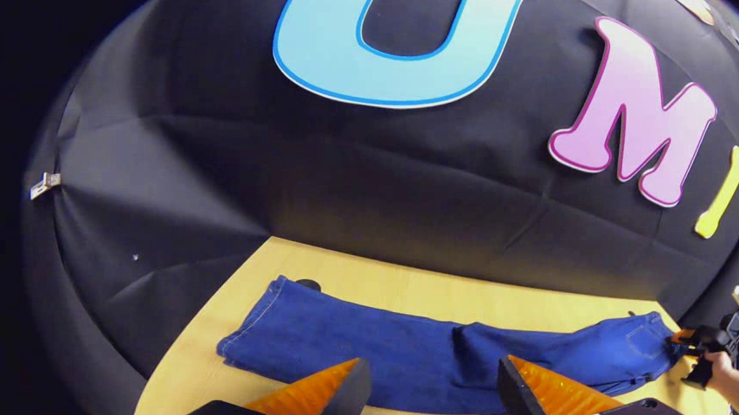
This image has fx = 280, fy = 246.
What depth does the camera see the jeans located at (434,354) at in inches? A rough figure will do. The jeans located at (434,354) have a depth from the camera of 14 inches.
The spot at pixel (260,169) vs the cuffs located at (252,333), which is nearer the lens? Comparing the spot at pixel (260,169) with the cuffs located at (252,333), the nearer to the camera is the cuffs located at (252,333).
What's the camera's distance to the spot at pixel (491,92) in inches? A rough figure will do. By my estimate, the spot at pixel (491,92) is 11 inches from the camera.
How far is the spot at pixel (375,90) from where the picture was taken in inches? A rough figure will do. The range from the camera to the spot at pixel (375,90) is 12 inches.
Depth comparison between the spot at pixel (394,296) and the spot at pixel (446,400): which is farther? Between the spot at pixel (394,296) and the spot at pixel (446,400), the greater distance from the camera belongs to the spot at pixel (394,296).
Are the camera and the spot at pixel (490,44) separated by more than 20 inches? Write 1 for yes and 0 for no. 0
